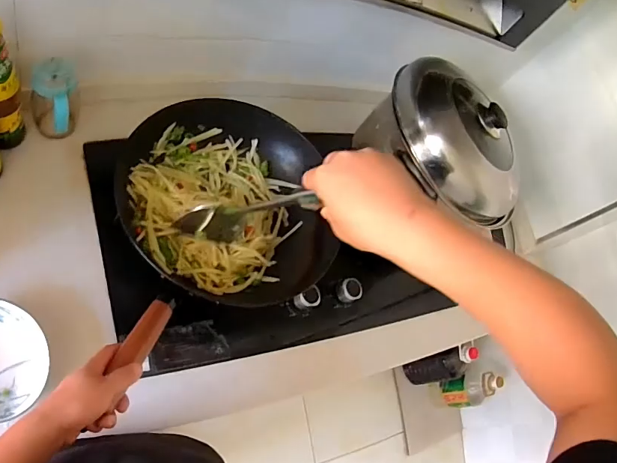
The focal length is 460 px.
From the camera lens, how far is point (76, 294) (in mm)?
584

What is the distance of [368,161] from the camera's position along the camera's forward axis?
35.4 cm

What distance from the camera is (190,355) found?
66.1 cm

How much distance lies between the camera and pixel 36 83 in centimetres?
59.1

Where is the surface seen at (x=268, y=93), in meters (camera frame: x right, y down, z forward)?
(-0.064, -0.273, 0.892)

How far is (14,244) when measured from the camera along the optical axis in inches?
22.88

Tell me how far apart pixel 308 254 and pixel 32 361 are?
432 millimetres

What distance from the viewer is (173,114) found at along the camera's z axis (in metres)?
0.669

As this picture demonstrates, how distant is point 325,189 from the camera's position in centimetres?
36.7

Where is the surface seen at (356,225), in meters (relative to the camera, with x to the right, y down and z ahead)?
(0.036, -0.005, 0.348)

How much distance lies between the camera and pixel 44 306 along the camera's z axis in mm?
551

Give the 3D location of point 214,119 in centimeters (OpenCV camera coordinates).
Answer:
(-14.0, -17.9, 71.1)

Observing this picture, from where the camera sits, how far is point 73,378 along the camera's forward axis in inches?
14.85
